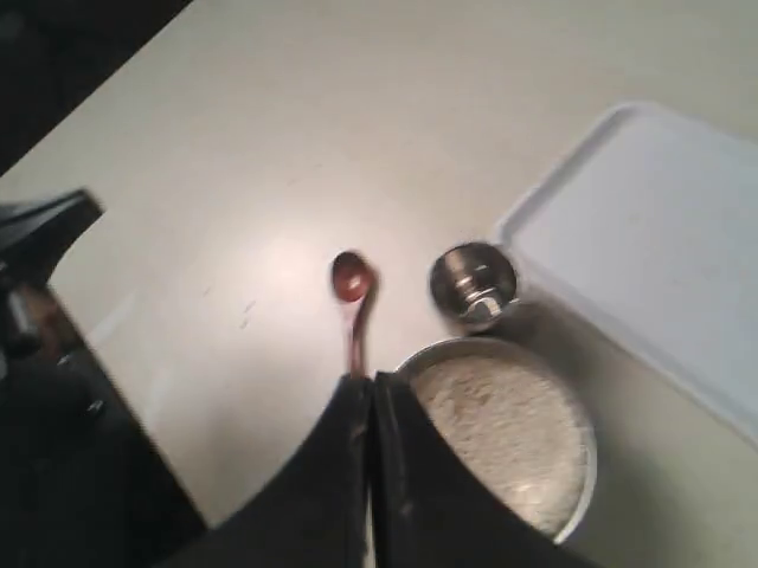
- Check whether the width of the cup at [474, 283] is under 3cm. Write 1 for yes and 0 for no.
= 0
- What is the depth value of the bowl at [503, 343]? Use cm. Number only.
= 37.7
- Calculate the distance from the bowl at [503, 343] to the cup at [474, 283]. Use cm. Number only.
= 5.8
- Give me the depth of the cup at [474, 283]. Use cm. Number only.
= 42.0
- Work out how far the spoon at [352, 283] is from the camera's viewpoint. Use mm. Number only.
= 521
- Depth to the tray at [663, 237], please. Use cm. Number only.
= 45.4
